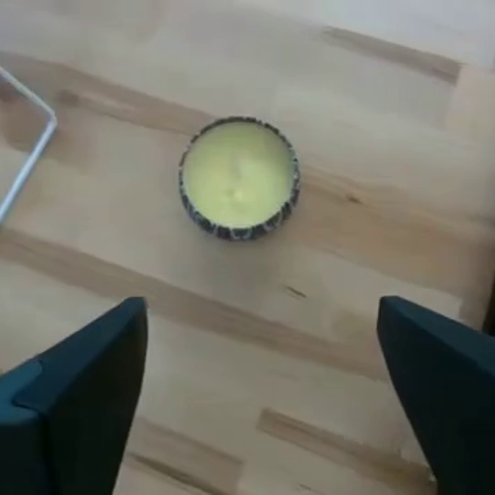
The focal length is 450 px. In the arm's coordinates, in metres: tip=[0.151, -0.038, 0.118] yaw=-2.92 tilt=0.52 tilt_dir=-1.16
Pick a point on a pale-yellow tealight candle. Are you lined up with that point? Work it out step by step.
Pale-yellow tealight candle: at (238, 178)
Where the gripper would land: (276, 318)
Gap right in the picture ≈ -0.018 m
Gap up in the picture ≈ 0.069 m
Picture right, in the arm's axes = (cos(yaw), sin(yaw)) = (cos(-2.92), sin(-2.92)) = (-0.976, -0.220)
Picture up, in the arm's axes = (-sin(yaw), cos(yaw)) = (0.220, -0.976)
Move = gap right × picture right + gap up × picture up = -0.018 × (-0.976, -0.220) + 0.069 × (0.220, -0.976) = (0.033, -0.063) m
Target = tip + move = (0.151, -0.038) + (0.033, -0.063) = (0.184, -0.101) m
Length of the move = √(0.033² + (-0.063)²) = 0.071 m
Lined up (within 0.02 m)? 0.071 ≥ 0.02, so no
